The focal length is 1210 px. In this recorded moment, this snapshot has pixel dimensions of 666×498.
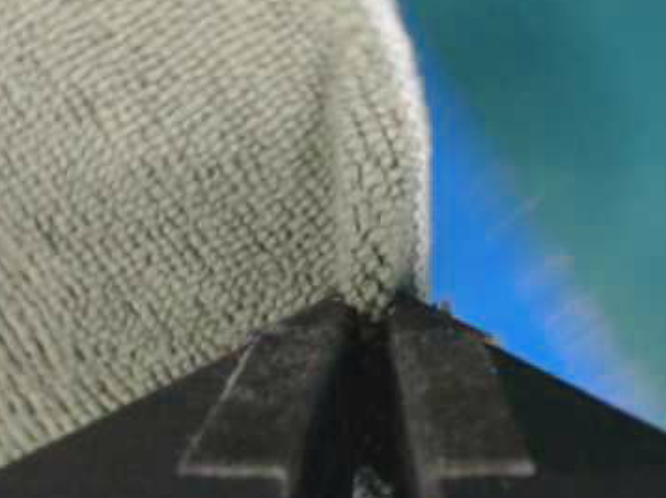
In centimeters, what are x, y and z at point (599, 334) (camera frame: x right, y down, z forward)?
(6.0, 1.9, 27.0)

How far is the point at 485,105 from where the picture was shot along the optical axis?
10.63 inches

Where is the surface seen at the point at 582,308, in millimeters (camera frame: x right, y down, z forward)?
(56, 13, 271)

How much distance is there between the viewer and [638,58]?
25.8 cm

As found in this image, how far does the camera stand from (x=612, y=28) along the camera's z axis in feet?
0.84

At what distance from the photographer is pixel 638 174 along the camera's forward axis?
267mm

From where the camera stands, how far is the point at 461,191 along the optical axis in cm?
26.9

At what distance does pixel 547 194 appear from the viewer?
0.892 feet

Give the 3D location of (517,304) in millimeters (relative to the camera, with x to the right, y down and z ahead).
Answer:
(41, 12, 268)

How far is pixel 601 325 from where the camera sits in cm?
27.0

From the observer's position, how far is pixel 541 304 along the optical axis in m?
0.27

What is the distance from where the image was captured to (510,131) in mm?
271
